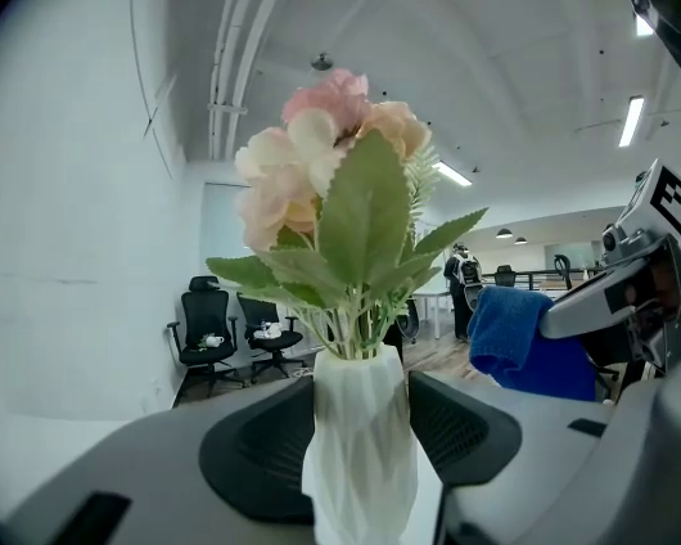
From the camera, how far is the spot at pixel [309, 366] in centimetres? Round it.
220

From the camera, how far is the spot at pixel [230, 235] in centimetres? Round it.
230

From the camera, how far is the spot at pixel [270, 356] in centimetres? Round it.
226

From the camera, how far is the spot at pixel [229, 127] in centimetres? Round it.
171

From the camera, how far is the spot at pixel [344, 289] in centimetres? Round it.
8

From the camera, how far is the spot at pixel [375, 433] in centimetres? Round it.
8

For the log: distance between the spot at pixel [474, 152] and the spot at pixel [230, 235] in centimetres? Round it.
478

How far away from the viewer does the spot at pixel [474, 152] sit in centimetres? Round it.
323

